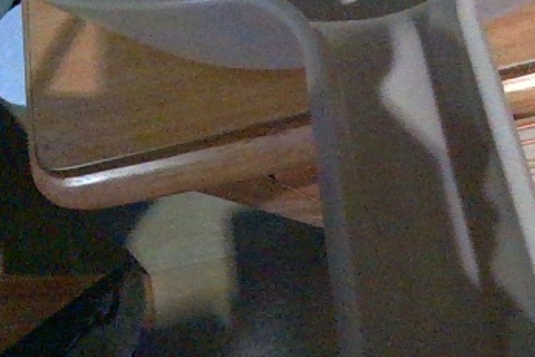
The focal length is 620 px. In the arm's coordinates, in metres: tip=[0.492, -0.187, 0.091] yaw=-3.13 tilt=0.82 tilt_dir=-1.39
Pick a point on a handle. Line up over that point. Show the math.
Handle: pixel (427, 309)
Where the gripper would land: (387, 291)
Gap right in the picture ≈ 0.007 m
Gap up in the picture ≈ -0.003 m
Picture right, in the arm's axes = (cos(yaw), sin(yaw)) = (cos(-3.13), sin(-3.13)) = (-1.000, -0.012)
Picture up, in the arm's axes = (-sin(yaw), cos(yaw)) = (0.012, -1.000)
Move = gap right × picture right + gap up × picture up = 0.007 × (-1.000, -0.012) + (-0.003) × (0.012, -1.000) = (-0.007, 0.003) m
Goal = tip + move = (0.492, -0.187) + (-0.007, 0.003) = (0.485, -0.184) m
Distance to move = √((-0.007)² + 0.003²) = 0.008 m
Lined up before the move (within 0.02 m)? 0.008 < 0.02, so yes
